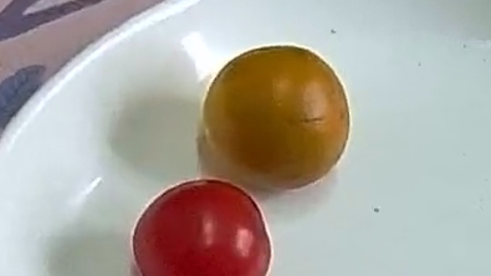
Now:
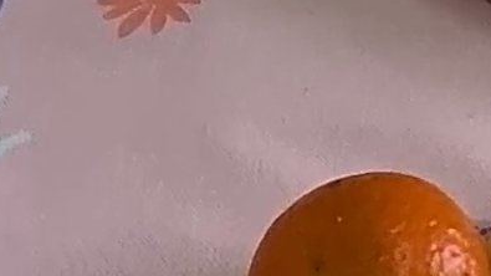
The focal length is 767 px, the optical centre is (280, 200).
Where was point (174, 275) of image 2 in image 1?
out of view
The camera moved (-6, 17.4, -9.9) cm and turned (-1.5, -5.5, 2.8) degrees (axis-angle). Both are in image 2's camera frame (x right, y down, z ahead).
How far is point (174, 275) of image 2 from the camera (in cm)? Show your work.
Match in image 1: out of view, so can't triangulate
Depth by eye ≈ 16.6 cm
